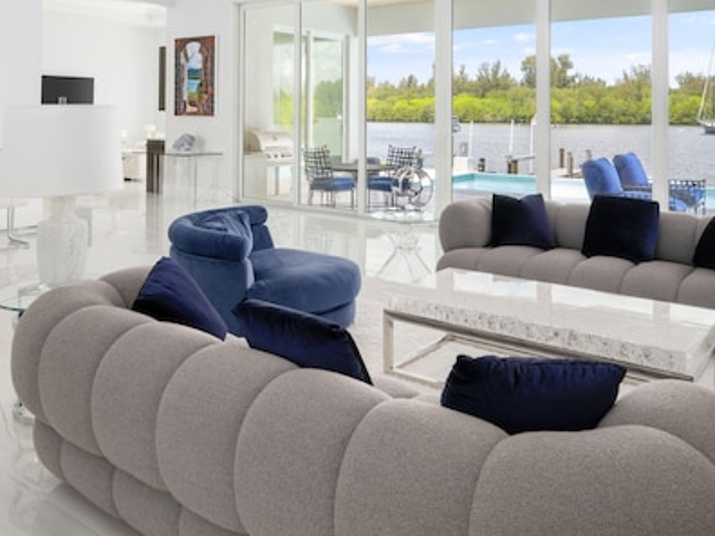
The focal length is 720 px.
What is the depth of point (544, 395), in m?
1.490
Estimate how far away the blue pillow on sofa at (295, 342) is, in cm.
183.5
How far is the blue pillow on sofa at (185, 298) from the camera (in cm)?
237.3
